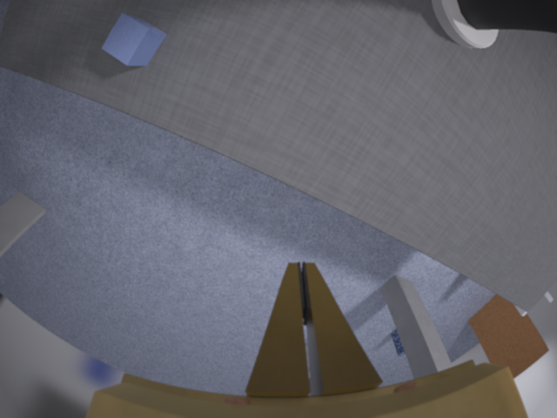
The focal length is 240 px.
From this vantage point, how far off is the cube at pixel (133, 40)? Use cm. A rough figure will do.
13 cm.
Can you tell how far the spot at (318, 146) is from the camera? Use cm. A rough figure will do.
22 cm.
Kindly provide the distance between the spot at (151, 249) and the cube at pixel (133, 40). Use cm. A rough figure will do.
130 cm.
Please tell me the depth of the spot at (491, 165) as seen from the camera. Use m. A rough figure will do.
0.23 m.
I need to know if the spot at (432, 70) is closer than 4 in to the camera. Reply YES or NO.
NO.
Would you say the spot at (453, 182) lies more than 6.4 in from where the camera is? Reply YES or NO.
YES.
